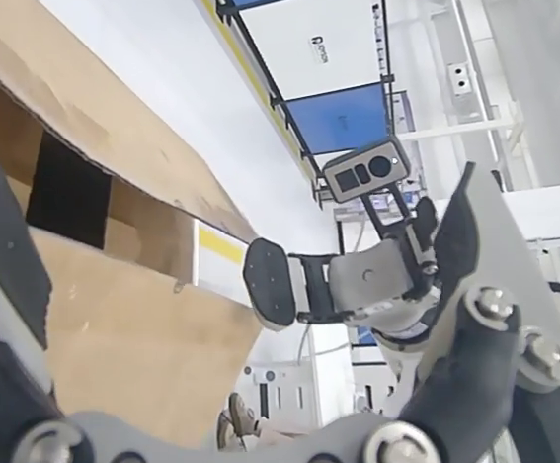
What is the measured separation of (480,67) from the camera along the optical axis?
5.967m

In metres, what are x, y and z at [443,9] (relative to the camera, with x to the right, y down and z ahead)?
(1.956, -2.600, 5.427)

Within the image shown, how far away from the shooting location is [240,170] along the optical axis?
339.9 centimetres

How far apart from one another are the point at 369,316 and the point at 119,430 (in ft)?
0.983

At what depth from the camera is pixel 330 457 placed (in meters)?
0.068

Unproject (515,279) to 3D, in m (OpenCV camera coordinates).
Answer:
(0.044, 0.009, 0.097)

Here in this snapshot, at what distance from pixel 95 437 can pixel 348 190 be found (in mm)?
347

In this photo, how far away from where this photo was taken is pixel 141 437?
6.6 centimetres

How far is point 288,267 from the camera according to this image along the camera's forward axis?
34.4cm

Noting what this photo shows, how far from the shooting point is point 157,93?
7.247 feet

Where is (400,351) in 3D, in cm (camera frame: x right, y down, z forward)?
(9.4, 9.3, 40.7)

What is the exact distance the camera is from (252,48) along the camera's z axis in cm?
370.6

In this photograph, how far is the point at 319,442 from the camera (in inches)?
2.72

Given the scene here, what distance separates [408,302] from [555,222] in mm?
4892

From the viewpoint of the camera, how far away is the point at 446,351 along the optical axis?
84 millimetres

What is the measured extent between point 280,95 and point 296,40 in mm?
805
